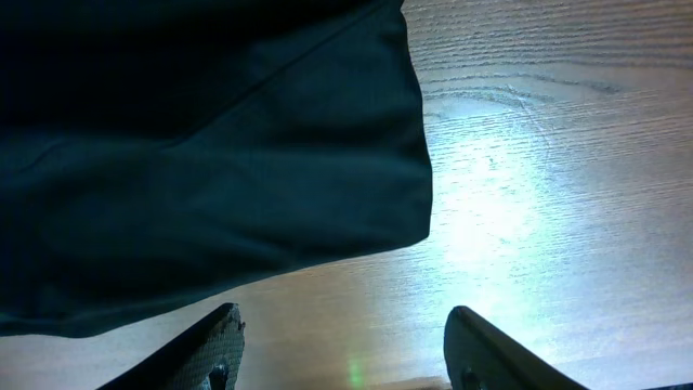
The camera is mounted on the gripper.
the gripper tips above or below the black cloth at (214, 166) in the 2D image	below
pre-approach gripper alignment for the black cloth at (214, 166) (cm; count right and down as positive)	(-7.3, -0.3)
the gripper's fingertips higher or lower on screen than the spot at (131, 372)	higher
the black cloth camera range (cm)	19.8
